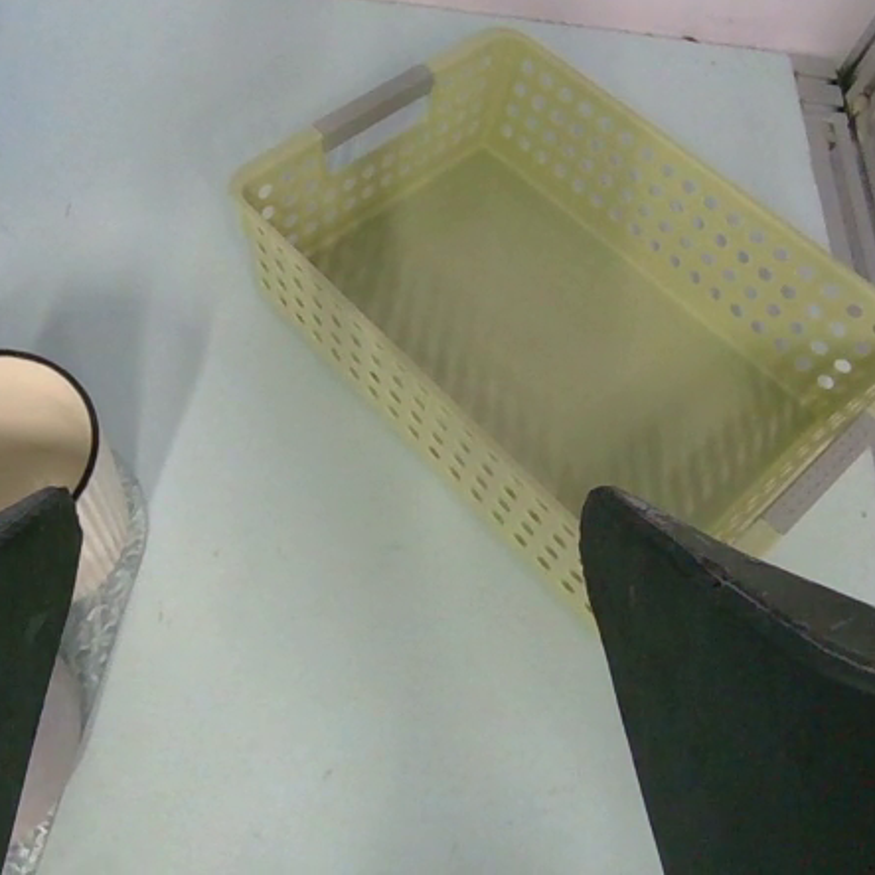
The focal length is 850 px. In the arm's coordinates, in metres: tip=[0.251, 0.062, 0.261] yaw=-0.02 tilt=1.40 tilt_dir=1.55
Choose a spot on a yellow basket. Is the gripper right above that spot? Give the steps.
Yellow basket: at (585, 320)
Where the gripper would land: (323, 729)
Offset right in the picture ≈ 0.150 m
Offset up in the picture ≈ 0.222 m
Picture right, in the arm's axes = (cos(yaw), sin(yaw)) = (cos(-0.02), sin(-0.02)) = (1.000, -0.020)
Picture up, in the arm's axes = (-sin(yaw), cos(yaw)) = (0.020, 1.000)
Move = offset right × picture right + offset up × picture up = 0.150 × (1.000, -0.020) + 0.222 × (0.020, 1.000) = (0.154, 0.219) m
Goal = tip + move = (0.251, 0.062) + (0.154, 0.219) = (0.405, 0.281) m
Distance to move = √(0.154² + 0.219²) = 0.268 m
Lined up (within 0.02 m)? 0.268 ≥ 0.02, so no
